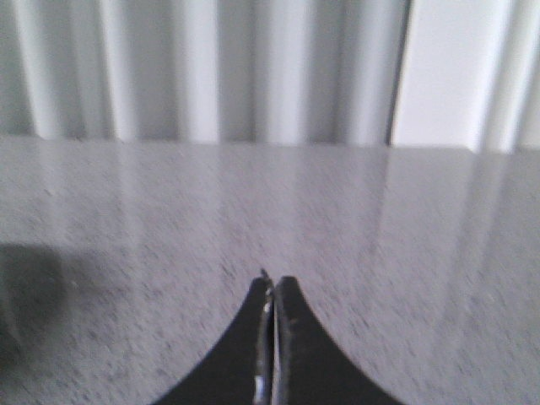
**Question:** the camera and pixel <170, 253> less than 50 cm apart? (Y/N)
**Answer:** Y

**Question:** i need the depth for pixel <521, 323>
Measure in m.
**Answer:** Roughly 0.259 m

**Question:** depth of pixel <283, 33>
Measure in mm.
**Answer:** Roughly 606 mm

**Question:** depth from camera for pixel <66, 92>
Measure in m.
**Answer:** Roughly 0.666 m

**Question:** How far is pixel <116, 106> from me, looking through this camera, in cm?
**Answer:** Roughly 66.0 cm

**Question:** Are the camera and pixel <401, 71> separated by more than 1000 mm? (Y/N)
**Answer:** N

